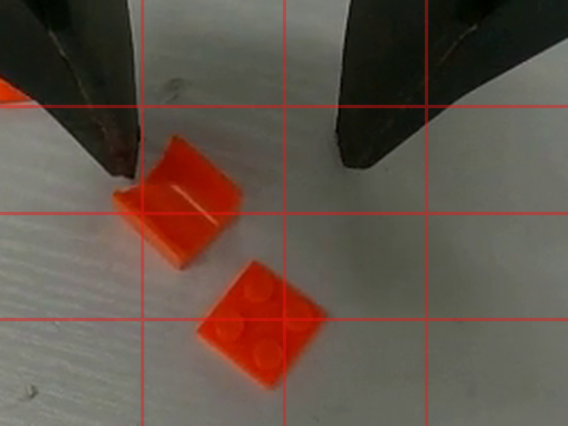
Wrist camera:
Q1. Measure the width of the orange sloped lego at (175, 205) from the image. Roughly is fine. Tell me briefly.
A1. I'd put it at 2 centimeters.

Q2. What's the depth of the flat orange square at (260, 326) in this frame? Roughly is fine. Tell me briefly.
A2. Estimated at 14 centimeters.

